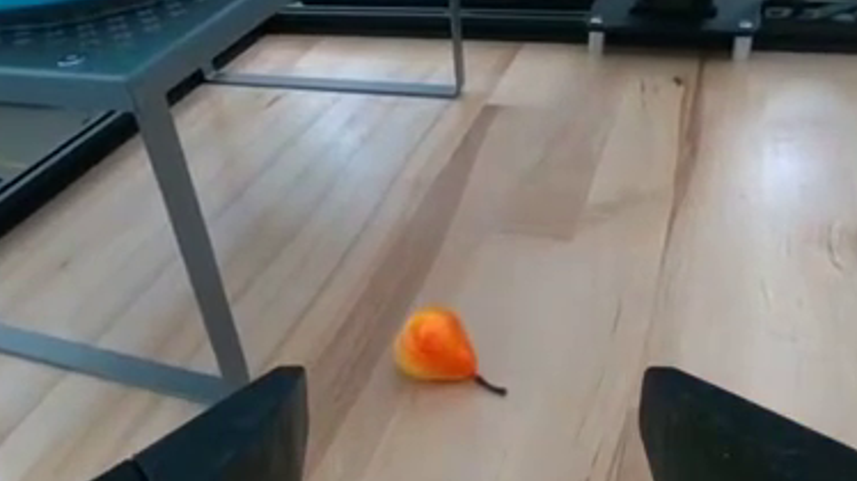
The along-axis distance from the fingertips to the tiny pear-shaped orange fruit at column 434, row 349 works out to 0.19 m.
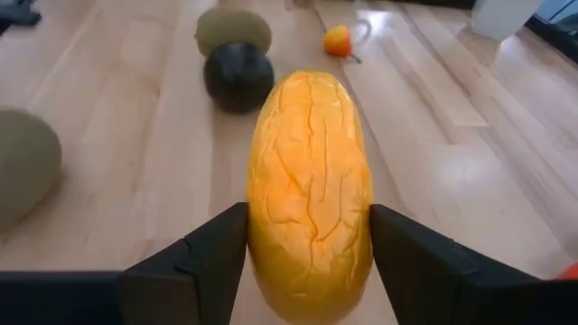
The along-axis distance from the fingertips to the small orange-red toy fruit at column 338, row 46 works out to 0.26 m.
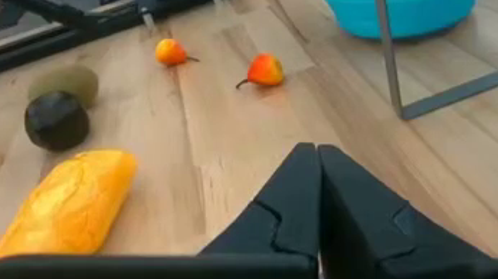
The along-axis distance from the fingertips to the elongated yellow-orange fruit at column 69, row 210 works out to 0.15 m.
